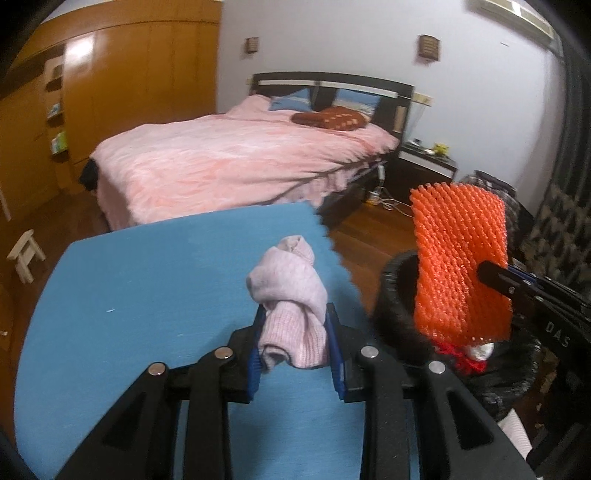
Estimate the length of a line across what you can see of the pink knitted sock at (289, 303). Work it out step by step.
Actual size ~ 3.1 cm
Edges: (264, 308), (327, 297)
Size in the image = sqrt((327 - 264)**2 + (308 - 297)**2) = 64 px
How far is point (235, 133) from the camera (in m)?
1.078
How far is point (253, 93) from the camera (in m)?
2.349
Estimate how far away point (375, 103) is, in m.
1.611
